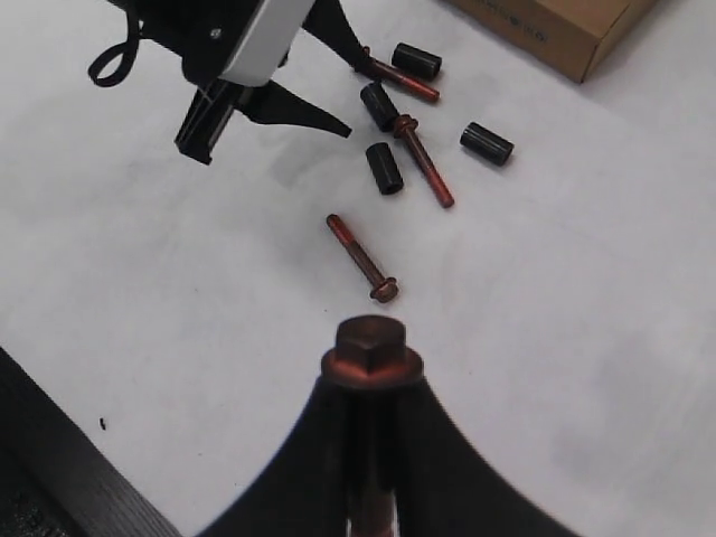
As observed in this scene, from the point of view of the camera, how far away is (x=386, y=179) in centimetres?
37.9

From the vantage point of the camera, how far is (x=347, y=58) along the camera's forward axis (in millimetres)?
332

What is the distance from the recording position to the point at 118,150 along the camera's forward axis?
432mm

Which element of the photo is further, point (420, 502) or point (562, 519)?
point (562, 519)

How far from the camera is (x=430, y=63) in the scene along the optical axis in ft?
1.317

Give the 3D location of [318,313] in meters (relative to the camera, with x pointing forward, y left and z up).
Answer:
(0.371, 0.032, -0.047)

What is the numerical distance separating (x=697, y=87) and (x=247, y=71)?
0.319m

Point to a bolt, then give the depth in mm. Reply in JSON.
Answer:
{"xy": [371, 352], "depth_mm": 95}

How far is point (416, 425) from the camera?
0.092 metres

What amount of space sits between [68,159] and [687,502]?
48.1cm

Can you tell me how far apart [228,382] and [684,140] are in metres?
0.347

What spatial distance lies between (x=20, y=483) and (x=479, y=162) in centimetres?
37.3

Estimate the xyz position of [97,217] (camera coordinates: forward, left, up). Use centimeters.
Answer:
(41.5, 20.1, 2.0)

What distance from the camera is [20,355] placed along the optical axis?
388 millimetres

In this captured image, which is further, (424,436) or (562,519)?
(562,519)

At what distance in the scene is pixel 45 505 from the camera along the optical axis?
353 mm

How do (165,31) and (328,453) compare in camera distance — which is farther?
(165,31)

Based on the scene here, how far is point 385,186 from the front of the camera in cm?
38.0
